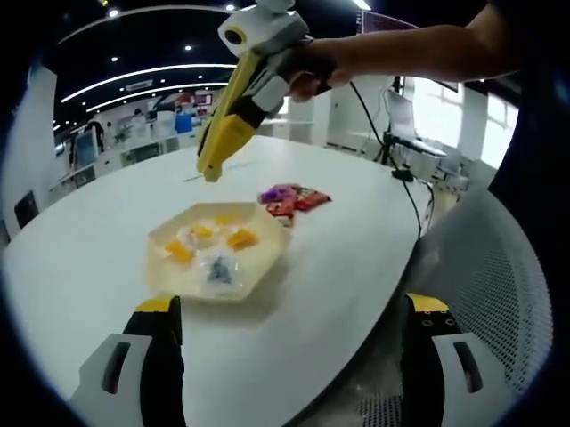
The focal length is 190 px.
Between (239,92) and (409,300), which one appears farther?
(239,92)

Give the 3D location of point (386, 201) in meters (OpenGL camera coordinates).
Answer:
(0.250, 0.041, -0.442)

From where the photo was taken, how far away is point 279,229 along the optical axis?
0.273 metres

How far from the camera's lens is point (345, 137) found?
13.808ft

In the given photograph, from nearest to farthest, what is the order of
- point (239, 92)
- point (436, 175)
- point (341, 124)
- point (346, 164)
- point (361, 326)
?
point (239, 92) → point (361, 326) → point (346, 164) → point (436, 175) → point (341, 124)

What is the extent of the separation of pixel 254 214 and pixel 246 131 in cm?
19.0

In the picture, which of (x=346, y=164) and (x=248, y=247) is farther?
(x=346, y=164)

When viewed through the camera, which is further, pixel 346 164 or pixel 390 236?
pixel 346 164

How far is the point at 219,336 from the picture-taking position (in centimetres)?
15.3

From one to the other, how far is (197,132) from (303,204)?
235.0 cm

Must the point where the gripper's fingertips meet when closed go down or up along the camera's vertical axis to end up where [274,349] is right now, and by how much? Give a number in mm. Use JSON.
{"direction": "down", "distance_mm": 76}

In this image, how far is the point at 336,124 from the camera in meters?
4.241

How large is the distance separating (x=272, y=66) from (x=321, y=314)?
10.07 inches

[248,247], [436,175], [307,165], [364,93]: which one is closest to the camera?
[248,247]

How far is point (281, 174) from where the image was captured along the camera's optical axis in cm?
55.7

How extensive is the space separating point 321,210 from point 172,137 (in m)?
2.394

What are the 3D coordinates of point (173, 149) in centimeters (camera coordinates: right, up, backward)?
(-164.0, 95.6, -214.2)

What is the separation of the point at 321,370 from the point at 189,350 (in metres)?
0.129

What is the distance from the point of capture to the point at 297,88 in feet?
0.600

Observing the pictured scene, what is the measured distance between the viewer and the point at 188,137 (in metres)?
1.995

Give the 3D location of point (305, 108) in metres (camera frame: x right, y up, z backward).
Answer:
(0.320, 2.401, -3.642)

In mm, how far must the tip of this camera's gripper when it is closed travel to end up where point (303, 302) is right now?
90

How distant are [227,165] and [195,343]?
0.605 metres

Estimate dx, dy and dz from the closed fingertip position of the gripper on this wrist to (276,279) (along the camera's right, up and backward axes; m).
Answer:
(-0.015, -0.028, -0.103)

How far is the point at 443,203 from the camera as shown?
231.3cm

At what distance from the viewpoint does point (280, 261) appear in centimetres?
25.5

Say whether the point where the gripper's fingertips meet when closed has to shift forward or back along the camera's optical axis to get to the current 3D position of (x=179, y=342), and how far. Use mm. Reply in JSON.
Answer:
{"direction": "back", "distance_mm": 64}
